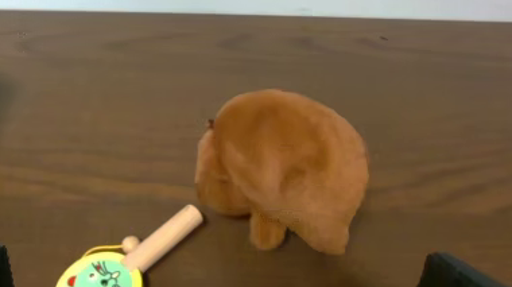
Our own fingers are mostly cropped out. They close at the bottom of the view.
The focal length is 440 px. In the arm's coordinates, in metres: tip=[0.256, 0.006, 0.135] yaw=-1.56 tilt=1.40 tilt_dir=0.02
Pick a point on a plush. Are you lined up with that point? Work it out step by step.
Plush: pixel (283, 159)
Where the gripper would land, going straight down: below the image
Error right in the image ~ 0.036 m
Error up in the image ~ 0.133 m
Image right, in the arm's axes = (cos(yaw), sin(yaw)) = (cos(-1.56), sin(-1.56)) = (0.011, -1.000)
Image up, in the arm's axes = (-sin(yaw), cos(yaw)) = (1.000, 0.011)
Move = error right * image right + error up * image up = 0.036 * (0.011, -1.000) + 0.133 * (1.000, 0.011) = (0.133, -0.035) m
Target = tip + move = (0.256, 0.006) + (0.133, -0.035) = (0.389, -0.029) m
Length of the move = sqrt(0.133**2 + (-0.035)**2) = 0.138 m
Lined up (within 0.02 m)? 0.138 >= 0.02, so no
